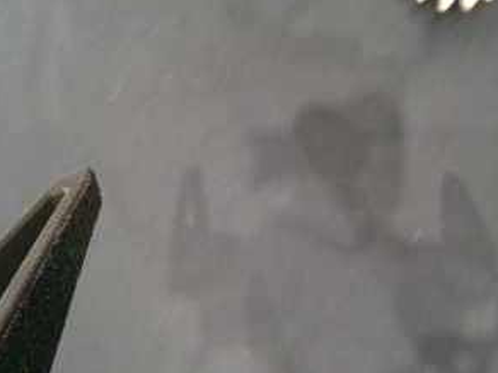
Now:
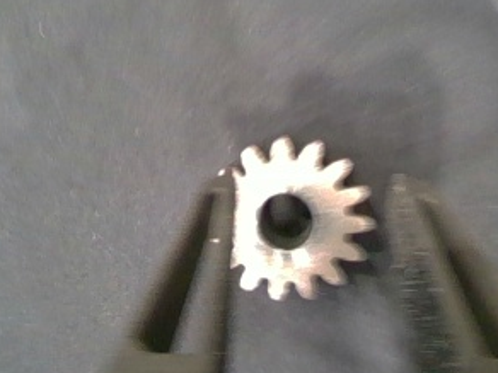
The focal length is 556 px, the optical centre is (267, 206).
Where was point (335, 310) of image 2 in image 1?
[468, 53]
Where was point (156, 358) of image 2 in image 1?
on the gripper
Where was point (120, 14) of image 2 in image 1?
out of view
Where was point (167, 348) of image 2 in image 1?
on the gripper
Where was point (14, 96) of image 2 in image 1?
out of view
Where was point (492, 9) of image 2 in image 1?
out of view
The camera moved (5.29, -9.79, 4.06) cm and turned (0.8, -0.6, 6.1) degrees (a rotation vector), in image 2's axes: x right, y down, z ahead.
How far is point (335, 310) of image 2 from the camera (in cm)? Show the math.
Same point in image 1: (468, 53)
Lens distortion: small
With the camera's turn undone = (468, 53) rotated by (-0.8, 0.6, -6.1) degrees = (457, 40)
Parallax in y = 40 - 310 = -270 px
Pixels from centre = 40 - 206 = -166 px
Depth = (focal length · move down - pixels from centre · move ahead) / parallax = (556 · (-9.79) - (-166) · 4.06) / (-270) = (-5443.24 - (-673.96)) / (-270) = -4769.28 / (-270) = 17.7 cm
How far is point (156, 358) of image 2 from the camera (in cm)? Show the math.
Same point in image 1: it moves with the camera, so can't triangulate
Estimated depth ≈ 7.7 cm
